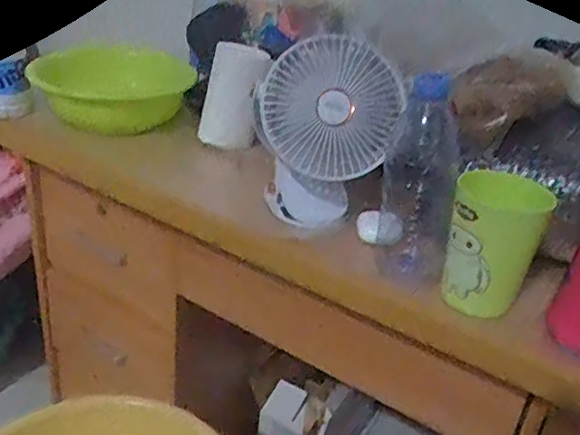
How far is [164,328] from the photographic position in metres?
0.906

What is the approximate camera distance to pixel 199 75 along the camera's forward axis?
36.79 inches

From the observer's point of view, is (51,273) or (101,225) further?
(51,273)

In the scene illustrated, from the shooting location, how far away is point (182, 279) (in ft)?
2.726

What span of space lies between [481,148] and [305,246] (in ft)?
0.723

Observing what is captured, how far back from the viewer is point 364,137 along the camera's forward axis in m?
0.616

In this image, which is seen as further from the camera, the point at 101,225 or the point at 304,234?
the point at 101,225

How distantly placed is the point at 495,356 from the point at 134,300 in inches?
22.24

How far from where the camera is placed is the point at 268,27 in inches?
44.66

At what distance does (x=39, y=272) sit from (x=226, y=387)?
411mm

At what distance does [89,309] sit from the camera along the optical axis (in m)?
1.000

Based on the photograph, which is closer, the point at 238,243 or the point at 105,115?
the point at 238,243

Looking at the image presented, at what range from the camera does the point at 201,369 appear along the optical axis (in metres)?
1.208

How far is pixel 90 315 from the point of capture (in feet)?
3.291

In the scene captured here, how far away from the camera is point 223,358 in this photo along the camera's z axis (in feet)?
3.884

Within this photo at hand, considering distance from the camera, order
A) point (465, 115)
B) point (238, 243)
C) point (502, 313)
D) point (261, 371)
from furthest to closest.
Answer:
point (261, 371)
point (238, 243)
point (465, 115)
point (502, 313)

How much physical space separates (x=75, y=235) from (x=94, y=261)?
51mm

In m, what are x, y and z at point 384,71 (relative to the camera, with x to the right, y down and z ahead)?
(0.096, -0.149, 0.627)

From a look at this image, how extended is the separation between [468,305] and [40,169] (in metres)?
0.681

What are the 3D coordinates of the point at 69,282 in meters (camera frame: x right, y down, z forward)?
(-0.363, 0.108, 1.008)

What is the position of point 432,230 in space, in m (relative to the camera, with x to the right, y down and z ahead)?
(0.133, 0.012, 0.573)

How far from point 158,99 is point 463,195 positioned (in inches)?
21.29

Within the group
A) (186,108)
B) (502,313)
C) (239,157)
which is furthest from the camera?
(186,108)
